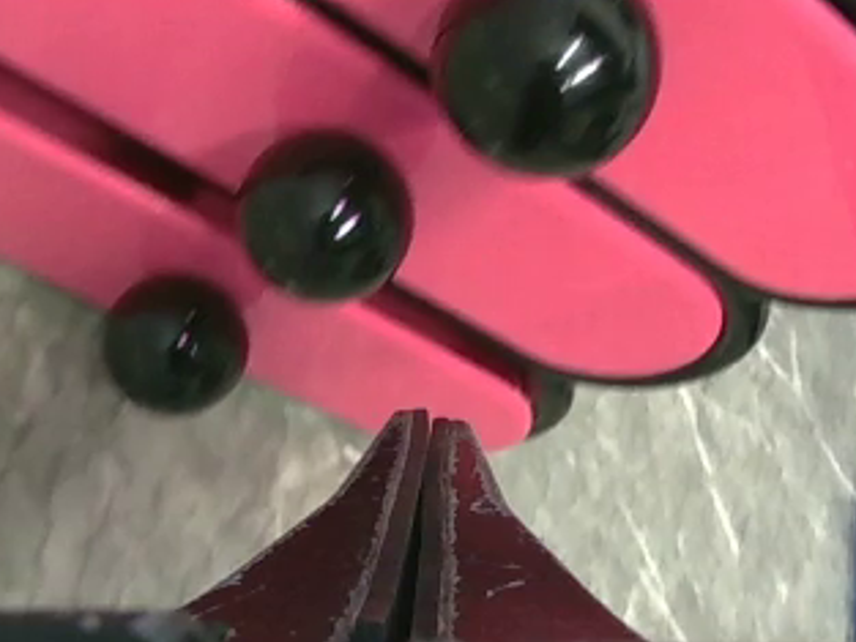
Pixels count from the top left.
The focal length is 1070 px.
Question: Does a 5.1 centimetres opening suffice to grasp the round black knob near (173,334) across its width? (yes/no)
Answer: Yes.

Question: camera to the round black knob near (173,334) distance pls
Reply in plain English.
Answer: The camera is 21.6 centimetres from the round black knob near (173,334).

